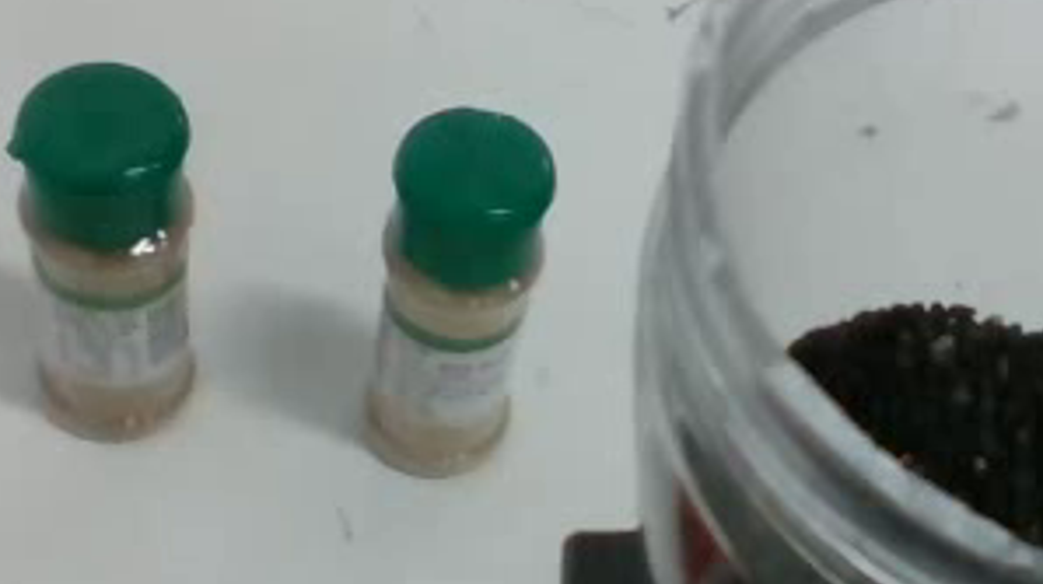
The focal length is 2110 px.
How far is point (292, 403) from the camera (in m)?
0.54
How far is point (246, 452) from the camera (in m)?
0.53
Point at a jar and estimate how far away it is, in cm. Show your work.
Location: (106, 204)
Opposite edges: (34, 255), (188, 247)
Span in pixels = √((188 − 34)² + (255 − 247)²) = 154 px
True span ≈ 3.3 cm
Depth = focal length × true span / span in pixels = 2110 × 3.3 / 154 = 45.2 cm
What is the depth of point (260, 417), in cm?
53.4
